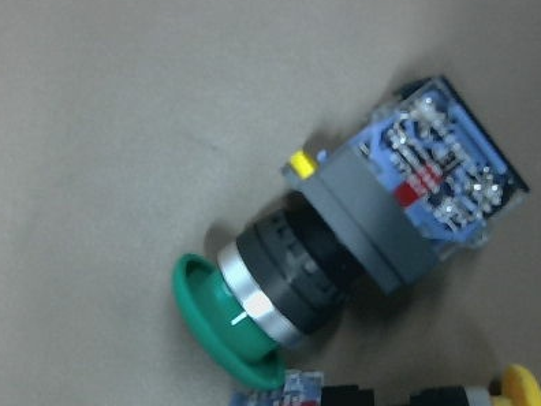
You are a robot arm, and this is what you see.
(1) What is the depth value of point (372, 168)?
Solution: 13.6 centimetres.
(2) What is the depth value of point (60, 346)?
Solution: 18.5 centimetres.
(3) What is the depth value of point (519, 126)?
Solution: 15.9 centimetres.
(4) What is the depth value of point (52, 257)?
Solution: 18.1 centimetres.
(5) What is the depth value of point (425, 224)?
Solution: 13.6 centimetres.
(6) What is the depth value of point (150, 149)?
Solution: 17.3 centimetres.
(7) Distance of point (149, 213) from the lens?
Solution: 17.6 centimetres.
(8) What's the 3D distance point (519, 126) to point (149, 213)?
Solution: 10.1 centimetres.
